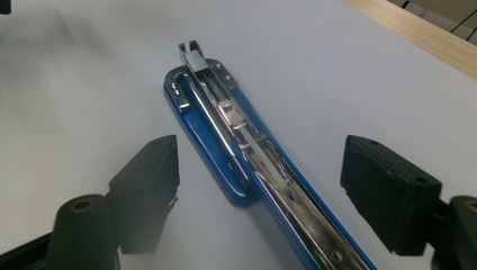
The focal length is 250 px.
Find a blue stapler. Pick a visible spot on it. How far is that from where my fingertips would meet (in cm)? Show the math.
Where the fingertips would meet: pixel (257, 149), depth ≈ 11.2 cm
Blue stapler: pixel (257, 173), depth ≈ 14.0 cm
Forward = object depth - fingertip depth = 14.0 - 11.2 = 2.8 cm
Right of the fingertips ≈ 0.2 cm
Down from the fingertips ≈ 1.6 cm
Straight-line distance = √(forward² + right² + down²) = √(2.8² + 0.2² + 1.6²) = 3.2 cm
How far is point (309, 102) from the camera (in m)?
0.21
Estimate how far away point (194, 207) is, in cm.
15.9
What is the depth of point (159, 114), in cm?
20.4
